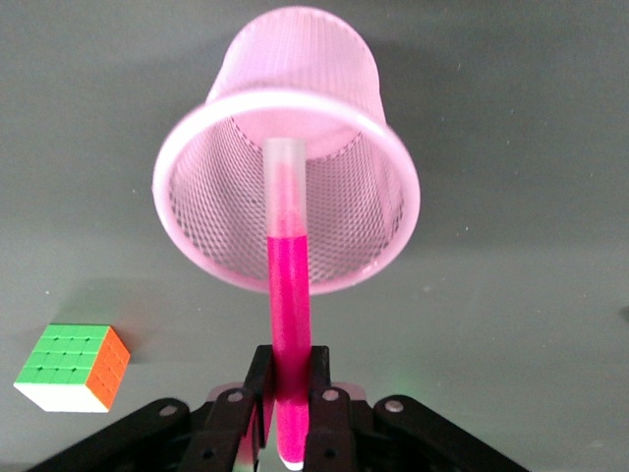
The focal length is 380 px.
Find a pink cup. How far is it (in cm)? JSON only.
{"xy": [295, 59], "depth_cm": 12.2}
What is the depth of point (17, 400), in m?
0.49
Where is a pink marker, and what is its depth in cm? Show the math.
Position in the image: (290, 324)
Edges: (271, 304), (310, 303)
Size in pixels = sqrt((310 - 271)**2 + (304 - 303)**2) = 39 px
Actual size ~ 1.5 cm
Distance = focal length * actual size / size in pixels = 380 * 1.5 / 39 = 14.6 cm
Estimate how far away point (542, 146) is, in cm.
22.1
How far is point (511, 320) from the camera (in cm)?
34.8
